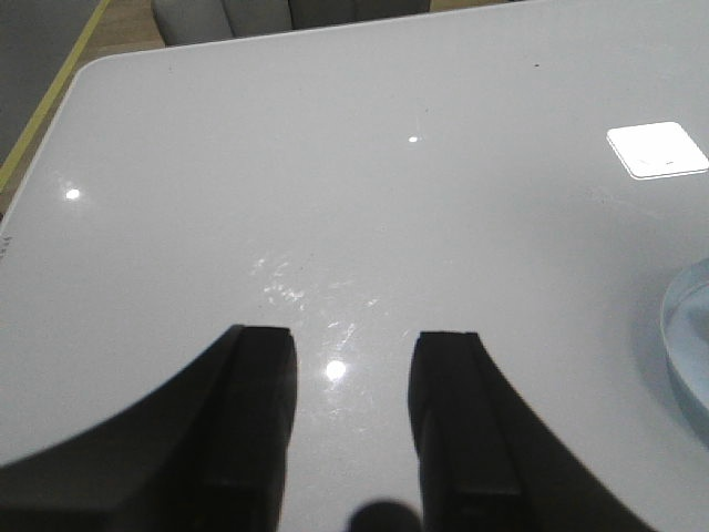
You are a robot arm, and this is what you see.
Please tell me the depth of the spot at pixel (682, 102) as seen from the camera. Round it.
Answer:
0.60m or so.
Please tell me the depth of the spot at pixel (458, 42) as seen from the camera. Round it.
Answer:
0.74m or so.
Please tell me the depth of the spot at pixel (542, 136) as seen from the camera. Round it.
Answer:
0.58m or so.
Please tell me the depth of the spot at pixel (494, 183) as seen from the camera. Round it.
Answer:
0.54m or so.
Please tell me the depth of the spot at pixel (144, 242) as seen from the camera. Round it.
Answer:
0.54m or so.
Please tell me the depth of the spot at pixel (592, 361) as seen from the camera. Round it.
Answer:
0.40m or so.
